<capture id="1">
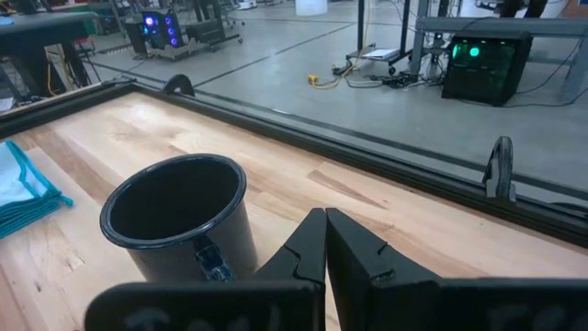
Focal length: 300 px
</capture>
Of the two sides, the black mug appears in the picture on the left.
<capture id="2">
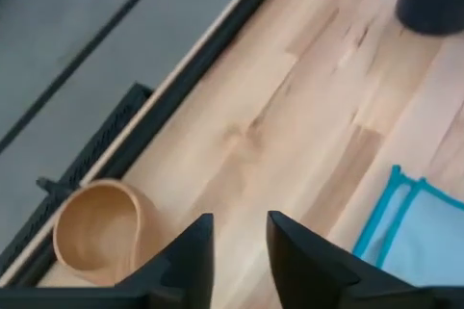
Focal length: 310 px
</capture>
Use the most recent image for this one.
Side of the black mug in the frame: right.
